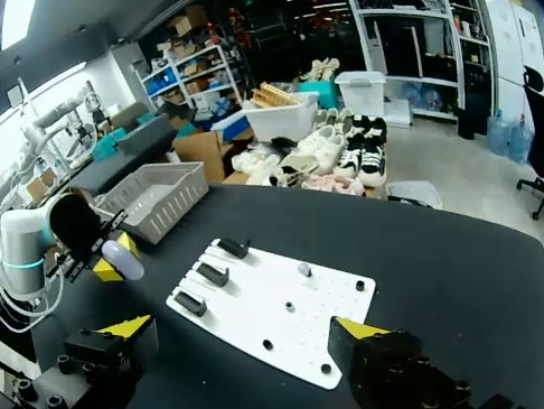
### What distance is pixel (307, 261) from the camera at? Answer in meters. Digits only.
0.361

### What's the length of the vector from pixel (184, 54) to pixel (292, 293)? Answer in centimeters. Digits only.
418.3

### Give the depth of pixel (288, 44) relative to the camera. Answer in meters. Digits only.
3.178

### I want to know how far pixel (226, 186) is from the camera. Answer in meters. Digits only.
0.617

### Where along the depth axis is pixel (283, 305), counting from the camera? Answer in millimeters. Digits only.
302

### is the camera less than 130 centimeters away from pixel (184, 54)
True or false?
False

